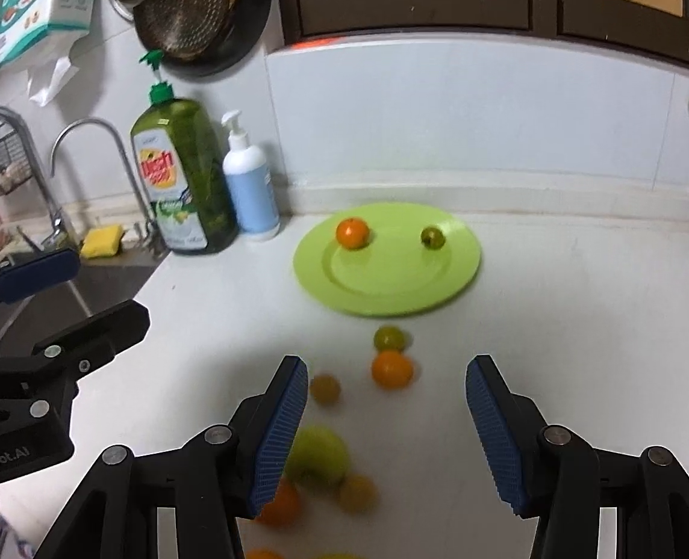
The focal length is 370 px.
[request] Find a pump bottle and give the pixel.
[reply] (250, 187)
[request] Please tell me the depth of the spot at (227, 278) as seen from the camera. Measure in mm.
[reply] about 471 millimeters
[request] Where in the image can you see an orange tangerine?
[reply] (352, 233)
